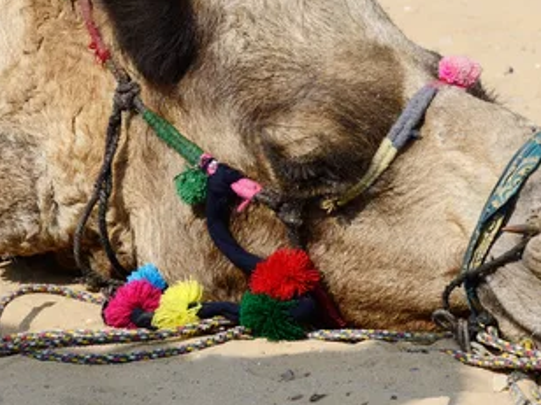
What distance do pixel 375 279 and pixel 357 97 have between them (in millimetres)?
474

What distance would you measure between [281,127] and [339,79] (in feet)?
0.62

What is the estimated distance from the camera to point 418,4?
712 centimetres

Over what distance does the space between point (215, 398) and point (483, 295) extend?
701mm

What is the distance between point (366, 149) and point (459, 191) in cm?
26

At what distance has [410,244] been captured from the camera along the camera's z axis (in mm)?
3933

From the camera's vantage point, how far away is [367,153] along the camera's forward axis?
3906mm

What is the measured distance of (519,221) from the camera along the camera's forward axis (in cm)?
372

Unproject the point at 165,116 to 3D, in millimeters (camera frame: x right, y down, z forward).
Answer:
(-278, -229, 4136)

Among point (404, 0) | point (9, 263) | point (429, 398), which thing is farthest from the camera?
point (404, 0)

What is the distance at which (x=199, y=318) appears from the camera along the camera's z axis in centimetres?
414

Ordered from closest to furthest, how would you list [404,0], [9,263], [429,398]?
[429,398]
[9,263]
[404,0]

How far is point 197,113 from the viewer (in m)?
4.08

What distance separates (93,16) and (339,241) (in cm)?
91

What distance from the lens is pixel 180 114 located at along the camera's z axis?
4.11 meters

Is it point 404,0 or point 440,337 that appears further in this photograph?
point 404,0

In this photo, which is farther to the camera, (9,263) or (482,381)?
(9,263)

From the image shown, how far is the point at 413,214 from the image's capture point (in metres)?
3.93

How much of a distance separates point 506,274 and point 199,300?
855 millimetres

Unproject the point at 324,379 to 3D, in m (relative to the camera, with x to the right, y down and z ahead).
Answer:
(0.13, 0.44, 3.85)

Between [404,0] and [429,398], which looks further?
[404,0]

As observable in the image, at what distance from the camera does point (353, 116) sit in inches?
153

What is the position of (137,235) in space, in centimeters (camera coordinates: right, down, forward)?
(-36, 9, 427)
